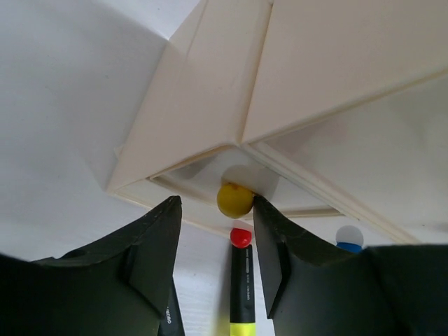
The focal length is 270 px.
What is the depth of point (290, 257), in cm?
6.9
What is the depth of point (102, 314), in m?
0.062
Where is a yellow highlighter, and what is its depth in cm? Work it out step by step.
Position in the image: (241, 278)
Endpoints: (231, 290), (253, 290)
Apparent size = 253 − 231 = 22 px
True size ≈ 2.2 cm
Distance from the camera = focal length × true size / apparent size = 270 × 2.2 / 22 = 27.0 cm
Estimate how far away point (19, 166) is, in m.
0.185
